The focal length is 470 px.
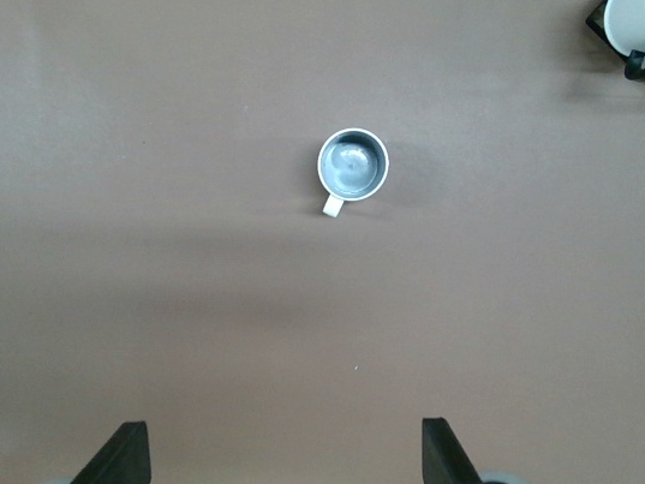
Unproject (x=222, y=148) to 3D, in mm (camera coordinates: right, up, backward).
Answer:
(-137, 128, -643)

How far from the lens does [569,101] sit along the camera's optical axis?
0.609 m

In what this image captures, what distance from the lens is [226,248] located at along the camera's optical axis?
0.664m

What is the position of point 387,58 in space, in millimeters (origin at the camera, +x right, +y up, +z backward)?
(84, 239, -614)

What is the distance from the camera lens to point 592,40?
0.596m

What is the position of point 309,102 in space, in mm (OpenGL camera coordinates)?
(-18, 186, -628)

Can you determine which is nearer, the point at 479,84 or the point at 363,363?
the point at 479,84

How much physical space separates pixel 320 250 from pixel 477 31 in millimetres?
351

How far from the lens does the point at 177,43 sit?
24.60 inches

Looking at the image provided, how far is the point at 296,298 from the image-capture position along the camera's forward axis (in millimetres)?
669

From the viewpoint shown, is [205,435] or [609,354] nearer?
[609,354]

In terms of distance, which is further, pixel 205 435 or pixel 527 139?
pixel 205 435

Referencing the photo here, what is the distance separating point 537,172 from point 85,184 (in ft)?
2.057

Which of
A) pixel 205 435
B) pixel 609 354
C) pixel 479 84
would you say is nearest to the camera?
pixel 479 84

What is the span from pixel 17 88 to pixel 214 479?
0.649 m

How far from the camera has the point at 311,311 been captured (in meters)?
0.671

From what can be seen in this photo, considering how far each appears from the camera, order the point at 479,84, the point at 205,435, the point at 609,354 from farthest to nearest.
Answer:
the point at 205,435, the point at 609,354, the point at 479,84

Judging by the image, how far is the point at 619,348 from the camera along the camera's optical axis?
654 millimetres

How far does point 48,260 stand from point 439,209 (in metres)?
0.572

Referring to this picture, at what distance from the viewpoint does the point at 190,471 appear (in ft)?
2.366

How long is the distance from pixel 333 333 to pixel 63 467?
50.2cm

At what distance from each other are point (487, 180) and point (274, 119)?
29.8cm

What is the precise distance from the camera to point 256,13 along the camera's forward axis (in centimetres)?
61.4
